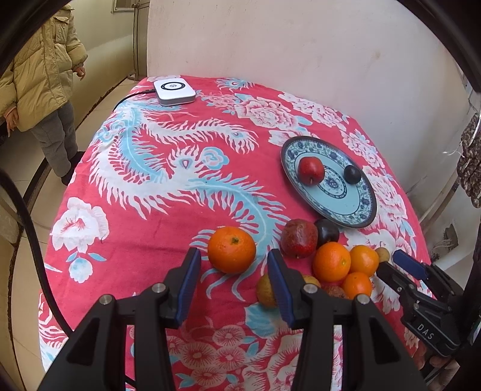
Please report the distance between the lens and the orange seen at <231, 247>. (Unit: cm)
About 11.4 cm
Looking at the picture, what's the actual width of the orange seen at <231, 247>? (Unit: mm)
About 32 mm
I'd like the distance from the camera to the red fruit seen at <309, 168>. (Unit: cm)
About 17.7 cm
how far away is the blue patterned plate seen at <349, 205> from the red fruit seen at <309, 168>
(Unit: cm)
About 7.5 cm
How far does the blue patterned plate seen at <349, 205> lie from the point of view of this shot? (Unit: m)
About 0.193 m
